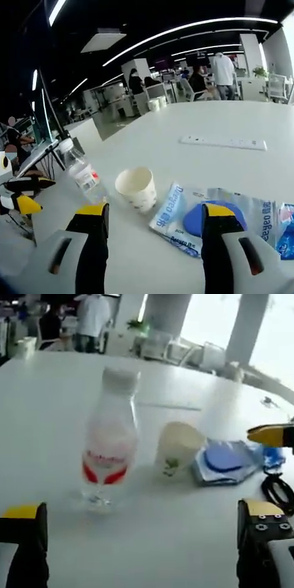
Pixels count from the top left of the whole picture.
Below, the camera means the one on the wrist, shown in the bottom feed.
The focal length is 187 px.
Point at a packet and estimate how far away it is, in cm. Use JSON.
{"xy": [224, 461], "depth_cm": 35.2}
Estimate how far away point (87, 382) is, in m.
0.588
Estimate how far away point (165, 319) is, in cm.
484.9
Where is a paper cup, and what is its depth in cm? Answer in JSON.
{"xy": [177, 448], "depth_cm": 25.3}
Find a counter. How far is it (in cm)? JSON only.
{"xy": [14, 428], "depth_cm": 31.1}
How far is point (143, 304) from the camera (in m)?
4.802
